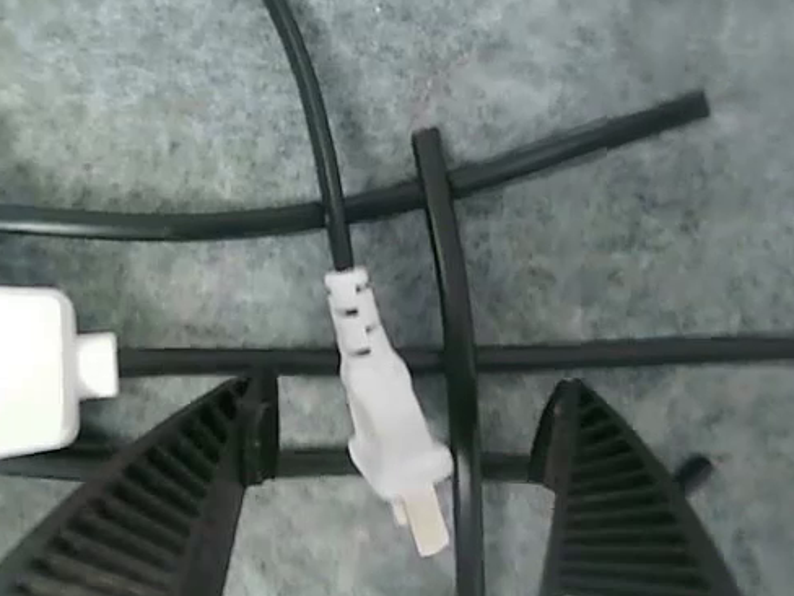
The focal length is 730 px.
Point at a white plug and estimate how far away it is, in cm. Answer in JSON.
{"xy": [394, 451], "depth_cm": 12.9}
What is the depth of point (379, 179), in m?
0.141
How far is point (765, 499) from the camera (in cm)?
14.7
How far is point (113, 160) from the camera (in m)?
0.141
